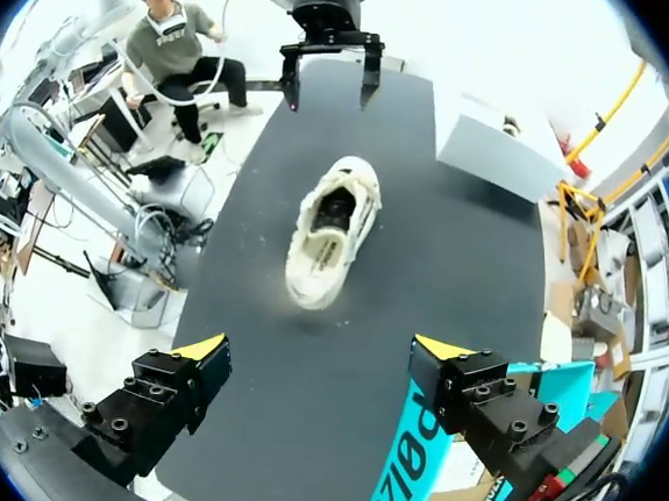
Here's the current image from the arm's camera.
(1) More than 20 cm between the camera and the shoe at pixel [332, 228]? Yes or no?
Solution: Yes
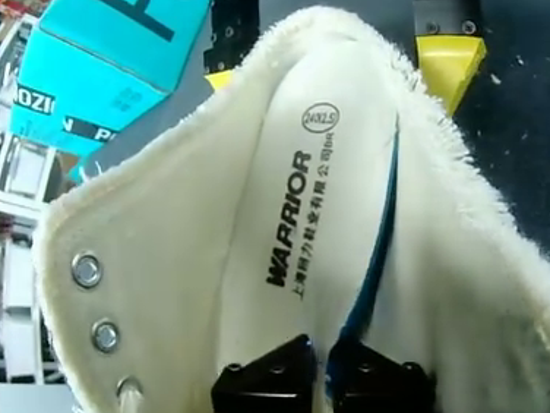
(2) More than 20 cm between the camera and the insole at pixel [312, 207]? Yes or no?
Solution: No
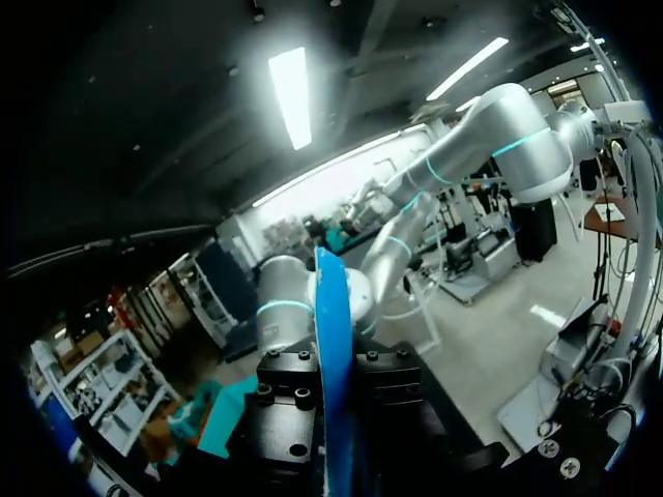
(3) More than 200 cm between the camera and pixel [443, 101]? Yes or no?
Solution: Yes
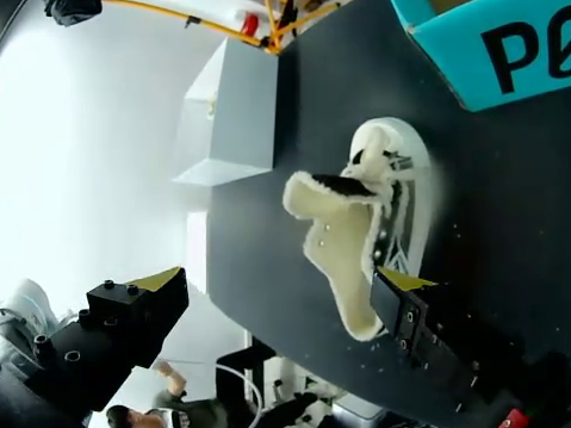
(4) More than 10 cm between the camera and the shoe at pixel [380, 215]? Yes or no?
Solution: Yes
